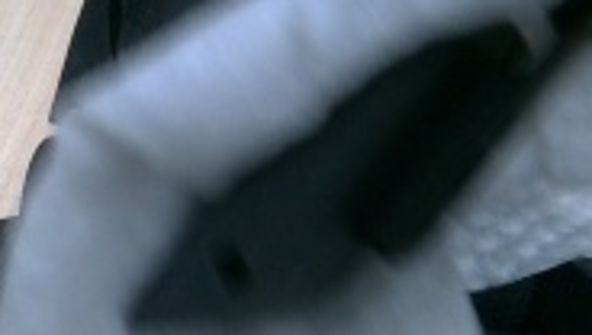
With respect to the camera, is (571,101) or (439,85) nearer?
(439,85)

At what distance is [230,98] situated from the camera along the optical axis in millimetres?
50

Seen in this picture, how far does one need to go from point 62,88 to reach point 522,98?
0.06 meters

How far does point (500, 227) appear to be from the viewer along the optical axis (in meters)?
0.08

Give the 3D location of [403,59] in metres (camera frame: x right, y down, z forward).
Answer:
(0.007, -0.007, 0.051)

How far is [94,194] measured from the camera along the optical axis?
0.05m

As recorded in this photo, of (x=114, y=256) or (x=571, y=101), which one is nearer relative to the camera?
(x=114, y=256)

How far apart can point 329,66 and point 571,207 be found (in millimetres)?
45

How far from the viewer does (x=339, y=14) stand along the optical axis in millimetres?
49

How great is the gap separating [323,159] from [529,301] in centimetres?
3.9

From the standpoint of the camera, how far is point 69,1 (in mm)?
161

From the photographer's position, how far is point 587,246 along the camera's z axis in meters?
0.08

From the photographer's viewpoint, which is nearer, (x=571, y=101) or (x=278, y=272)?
(x=278, y=272)

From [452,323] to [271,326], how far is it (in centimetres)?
1.6

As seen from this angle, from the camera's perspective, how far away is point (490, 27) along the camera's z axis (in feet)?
0.17

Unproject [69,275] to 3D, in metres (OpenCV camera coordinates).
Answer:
(-0.018, 0.008, 0.053)

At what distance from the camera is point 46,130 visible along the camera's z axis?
0.14m

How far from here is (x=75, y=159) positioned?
0.167 ft

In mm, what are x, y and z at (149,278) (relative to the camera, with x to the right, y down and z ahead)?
(-12, 9, 55)
